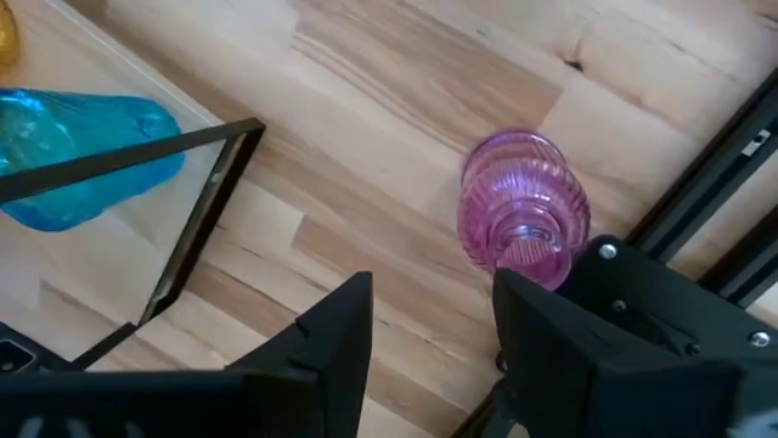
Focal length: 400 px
**Question:** Report the horizontal and vertical correction that brings the gripper in line with the yellow vase @ 9,32.
**Answer:** 254mm left, then 79mm up.

**Question:** In order to align with the pink ribbed vase @ 523,219, should the arm translate left or right?
**Answer:** Right.

**Question:** Distance the end effector must still advance to draw even with the pink ribbed vase @ 523,219?
**Answer:** Approx. 55mm.

**Question:** Tool tip moves 390mm along its heading. Still short of the yellow vase @ 9,32 afterwards?
**Answer:** No.

